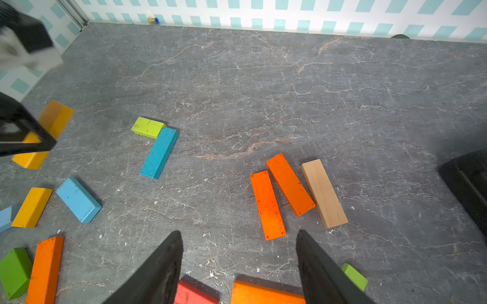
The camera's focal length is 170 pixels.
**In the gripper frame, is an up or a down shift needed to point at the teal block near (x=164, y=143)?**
down

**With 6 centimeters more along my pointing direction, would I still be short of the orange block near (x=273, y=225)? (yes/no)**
yes

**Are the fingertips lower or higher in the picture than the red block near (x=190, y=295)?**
higher

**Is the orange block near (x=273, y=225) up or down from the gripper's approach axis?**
down

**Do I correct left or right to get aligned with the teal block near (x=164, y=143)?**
left

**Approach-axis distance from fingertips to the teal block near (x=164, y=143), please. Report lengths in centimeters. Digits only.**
22.2

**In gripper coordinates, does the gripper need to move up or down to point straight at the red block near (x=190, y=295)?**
down

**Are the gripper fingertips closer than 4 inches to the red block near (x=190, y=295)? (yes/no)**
no

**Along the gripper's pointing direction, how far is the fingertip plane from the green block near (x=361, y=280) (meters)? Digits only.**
0.057

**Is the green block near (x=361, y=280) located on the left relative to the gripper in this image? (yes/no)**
no

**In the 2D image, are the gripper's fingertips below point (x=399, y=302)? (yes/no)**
no

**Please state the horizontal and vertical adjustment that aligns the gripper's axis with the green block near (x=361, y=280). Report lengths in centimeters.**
right: 14.8 and down: 14.0

